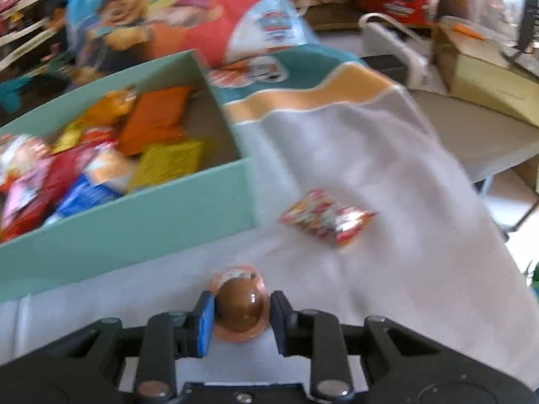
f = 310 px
[request] Moving straight at a fixed speed, which of the red patterned wrapper or the orange cup would take the camera fewer seconds to touch?
[reply] the orange cup
[request] Trading the positions of the orange cup and the red patterned wrapper, which of them, the red patterned wrapper or the orange cup, moves to the right?
[reply] the orange cup
[request] After trading the spots of the orange cup and the red patterned wrapper, which way would the orange cup have moved in the picture, left or right?
[reply] right
